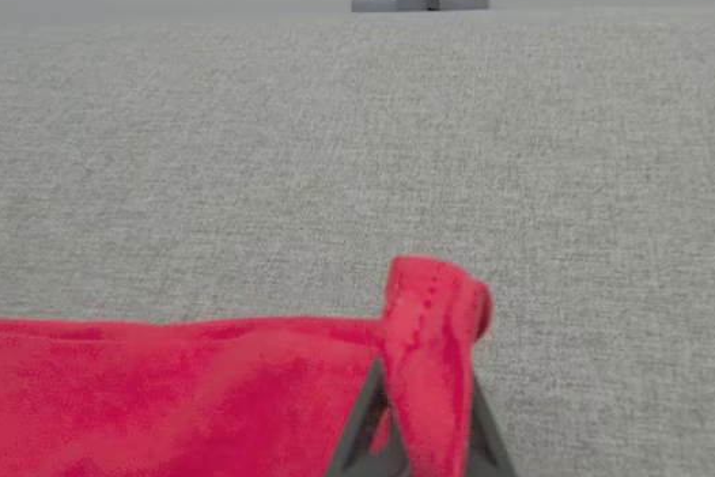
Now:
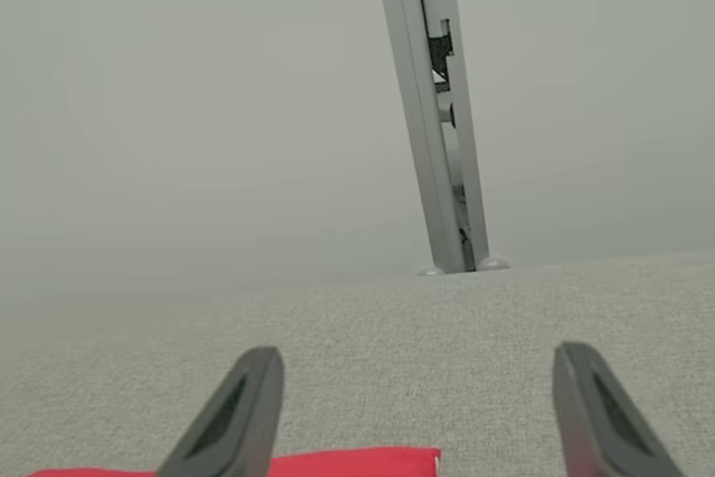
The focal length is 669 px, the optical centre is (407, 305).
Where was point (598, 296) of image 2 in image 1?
[603, 104]
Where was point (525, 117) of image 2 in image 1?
out of view
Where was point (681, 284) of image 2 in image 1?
out of view
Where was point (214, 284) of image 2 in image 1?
out of view
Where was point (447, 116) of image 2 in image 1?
out of view
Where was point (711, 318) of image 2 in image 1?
out of view
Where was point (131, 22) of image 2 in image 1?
out of view
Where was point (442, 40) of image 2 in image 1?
out of view
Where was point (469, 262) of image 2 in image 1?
out of view
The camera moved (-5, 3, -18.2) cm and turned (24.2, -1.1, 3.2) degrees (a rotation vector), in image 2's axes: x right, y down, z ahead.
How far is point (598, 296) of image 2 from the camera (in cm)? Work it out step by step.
In image 1: (603, 104)
Lens distortion: small
Without the rotation = (603, 104) rotated by (-24.2, 1.1, -3.2) degrees = (606, 382)
Disparity in y = 382 - 296 = 86 px
Pixels from centre = 382 - 305 = 77 px
Depth = (focal length · move down - pixels from centre · move ahead) / disparity = (669 · 3 - 77 · (-18.2)) / 86 = (2007 - (-1401.4)) / 86 = 3408.4 / 86 = 39.6 cm
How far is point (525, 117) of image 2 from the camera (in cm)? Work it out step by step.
In image 1: out of view, so can't triangulate
Estimated depth ≈ 68.4 cm
